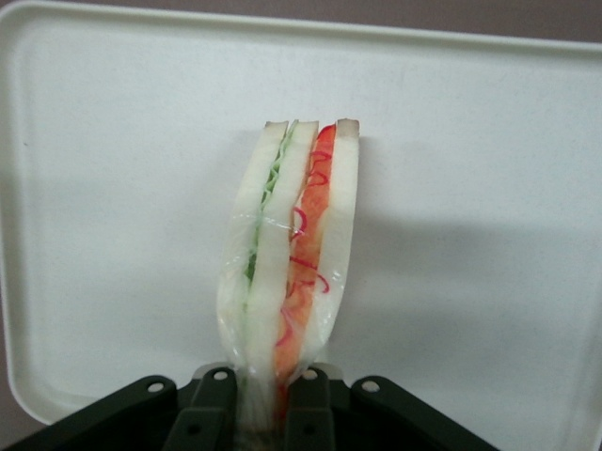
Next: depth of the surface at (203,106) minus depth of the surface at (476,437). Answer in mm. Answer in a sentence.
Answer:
The surface at (203,106) sits deeper in the scene than the surface at (476,437), by 120mm.
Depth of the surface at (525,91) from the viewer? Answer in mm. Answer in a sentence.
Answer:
The distance from the camera to the surface at (525,91) is 192mm.
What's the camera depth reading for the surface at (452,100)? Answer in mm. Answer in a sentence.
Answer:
The range from the camera to the surface at (452,100) is 196mm.
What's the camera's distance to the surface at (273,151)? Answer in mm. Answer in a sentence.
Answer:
The estimated depth of the surface at (273,151) from the camera is 155mm.
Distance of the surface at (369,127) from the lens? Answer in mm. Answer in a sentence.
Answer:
Looking through the camera, the surface at (369,127) is about 203mm away.
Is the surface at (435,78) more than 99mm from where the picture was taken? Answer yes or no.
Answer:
Yes.
